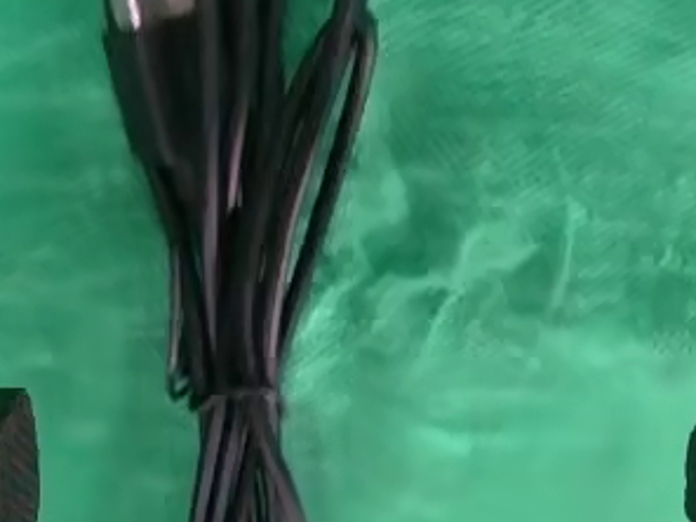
Input: Work out how far the spot at pixel (241, 92) is from the camera's viewpoint.
Output: 5.8 inches
Input: Out of the spot at pixel (657, 516) and the spot at pixel (203, 280), which is closer in?
Output: The spot at pixel (203, 280)
Input: From the camera, how far is the spot at pixel (415, 172)?
Output: 6.3 inches
Input: Let me know the depth of the spot at pixel (335, 259).
Output: 6.4 inches
Input: Estimate the distance from the camera to the spot at pixel (502, 15).
Output: 6.1 inches
